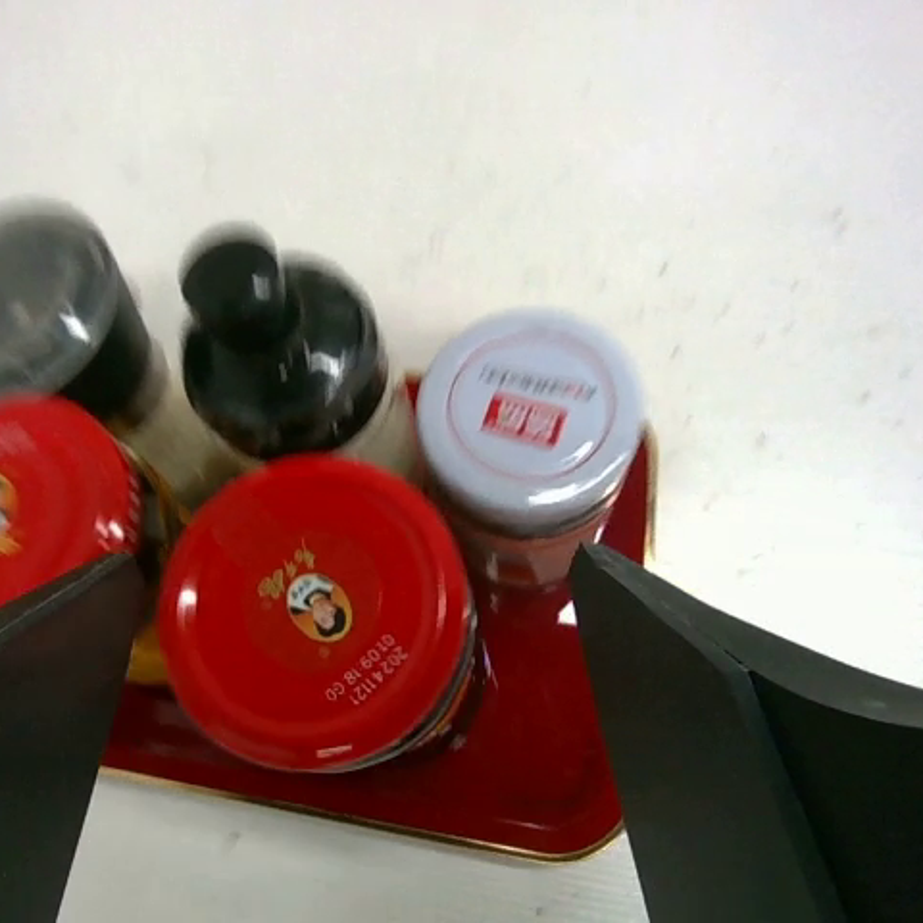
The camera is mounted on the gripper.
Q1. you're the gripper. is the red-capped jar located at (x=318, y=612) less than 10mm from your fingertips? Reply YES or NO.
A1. NO

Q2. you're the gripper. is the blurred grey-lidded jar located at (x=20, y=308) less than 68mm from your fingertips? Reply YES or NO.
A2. NO

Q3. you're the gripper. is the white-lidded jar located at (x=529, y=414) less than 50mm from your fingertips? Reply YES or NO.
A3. NO

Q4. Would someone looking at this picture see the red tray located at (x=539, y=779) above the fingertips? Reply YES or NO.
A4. NO

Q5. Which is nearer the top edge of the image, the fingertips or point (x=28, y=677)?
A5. the fingertips

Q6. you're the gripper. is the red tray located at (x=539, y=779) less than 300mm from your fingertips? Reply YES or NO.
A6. YES

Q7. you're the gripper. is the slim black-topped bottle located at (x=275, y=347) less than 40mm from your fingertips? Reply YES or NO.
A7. NO

